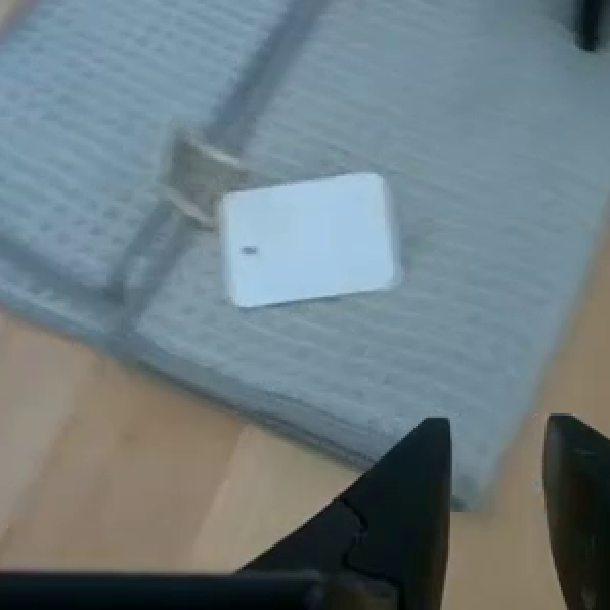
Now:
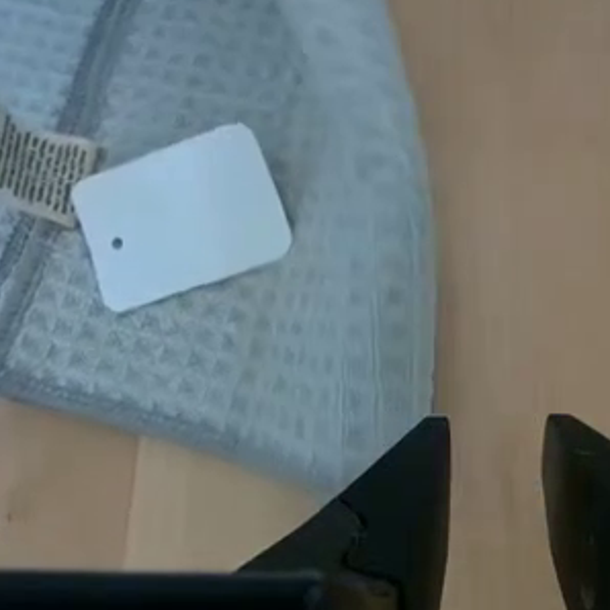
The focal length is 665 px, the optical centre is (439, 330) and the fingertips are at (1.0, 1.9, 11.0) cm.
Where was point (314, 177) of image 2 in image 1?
[435, 234]
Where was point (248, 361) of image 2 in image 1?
[347, 360]
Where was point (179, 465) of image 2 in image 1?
[273, 443]
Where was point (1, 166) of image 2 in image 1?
[174, 171]
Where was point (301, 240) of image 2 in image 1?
[412, 279]
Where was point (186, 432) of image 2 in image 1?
[285, 406]
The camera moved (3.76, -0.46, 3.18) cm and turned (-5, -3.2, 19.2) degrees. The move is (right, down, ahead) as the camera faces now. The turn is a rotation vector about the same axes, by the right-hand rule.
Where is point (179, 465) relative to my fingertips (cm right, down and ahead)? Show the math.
Same point in image 1: (273, 443)
Lens distortion: small
Without the rotation = (273, 443) rotated by (5, 3.2, -19.2) degrees = (349, 425)
Parallax in x = 349 - 179 = 170 px
Pixels from centre = 349 - 439 = -90 px
Depth = (focal length × move right - pixels from centre × move ahead) / parallax = (665 × 3.76 - (-90) × 3.18) / 170 = (2500.4 - (-286.2)) / 170 = 2786.6 / 170 = 16.4 cm
Right of the camera = (x - centre x) × depth / focal length = (179 - 439) × 16.4 / 665 = -6.4 cm
Down from the camera = (y - centre y) × depth / focal length = (465 - 330) × 16.4 / 665 = 3.3 cm
From the fingertips = (right, down, depth) - fingertips = (-6.4, 3.3, 16.4) - (1.0, 1.9, 11.0) = (-7.4, 1.4, 5.4) cm
Between the fingers? no
